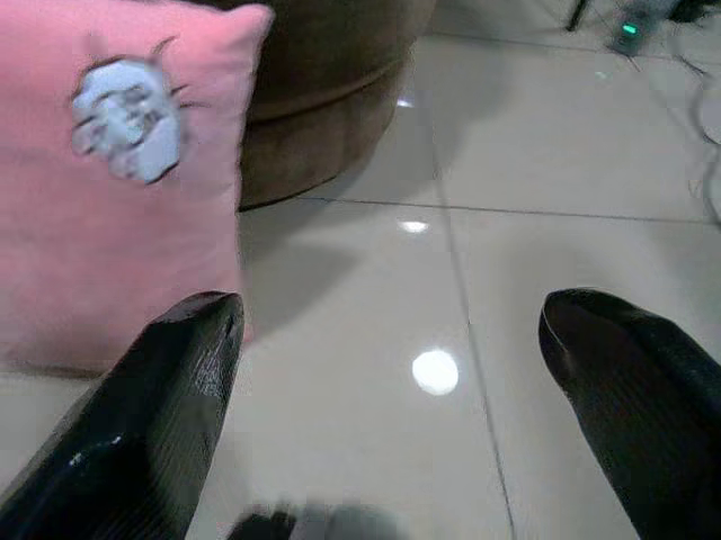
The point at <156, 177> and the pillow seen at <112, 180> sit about 30 millimetres from each other.
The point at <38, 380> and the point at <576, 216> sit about 809 millimetres from each other.
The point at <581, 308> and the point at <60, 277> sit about 416 millimetres from each other.
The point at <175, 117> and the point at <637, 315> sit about 335 millimetres from each other.
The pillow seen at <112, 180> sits 339 millimetres from the camera.
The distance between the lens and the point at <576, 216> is 785 millimetres.
